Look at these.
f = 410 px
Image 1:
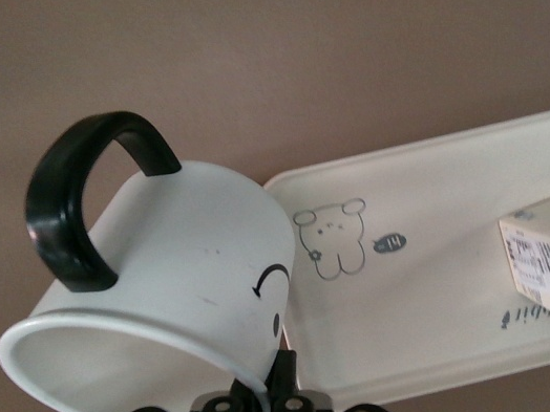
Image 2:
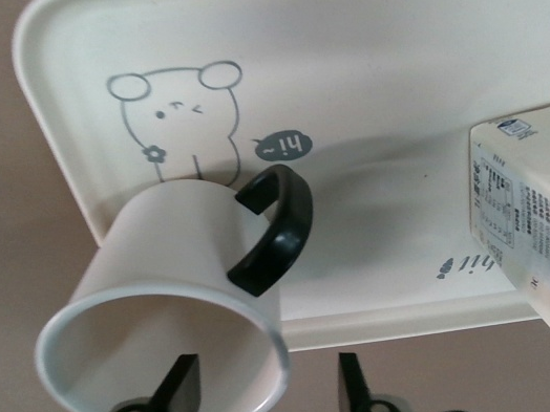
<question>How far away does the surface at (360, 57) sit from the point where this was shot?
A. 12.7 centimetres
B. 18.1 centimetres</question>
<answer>B. 18.1 centimetres</answer>
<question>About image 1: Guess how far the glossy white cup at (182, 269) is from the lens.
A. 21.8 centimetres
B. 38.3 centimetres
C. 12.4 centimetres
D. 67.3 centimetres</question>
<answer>C. 12.4 centimetres</answer>
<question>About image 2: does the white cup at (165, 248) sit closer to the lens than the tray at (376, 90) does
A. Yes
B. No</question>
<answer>A. Yes</answer>
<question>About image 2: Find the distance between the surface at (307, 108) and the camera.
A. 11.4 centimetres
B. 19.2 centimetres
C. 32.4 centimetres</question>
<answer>B. 19.2 centimetres</answer>
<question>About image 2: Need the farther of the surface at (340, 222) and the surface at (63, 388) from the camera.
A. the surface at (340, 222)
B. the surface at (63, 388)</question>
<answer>A. the surface at (340, 222)</answer>
